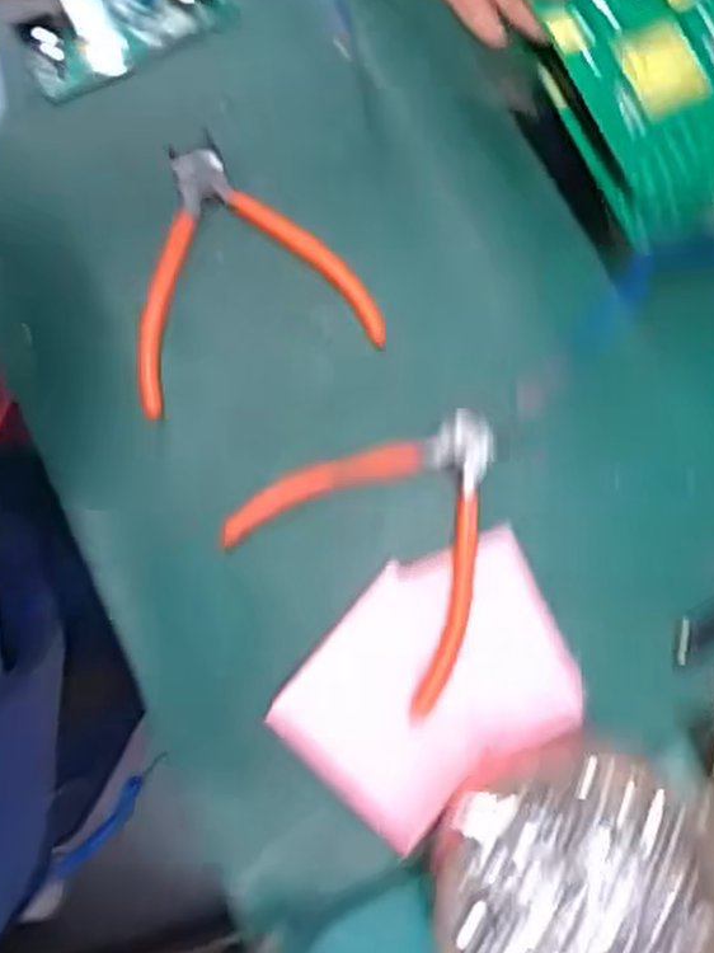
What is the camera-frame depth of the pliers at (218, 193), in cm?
51.7
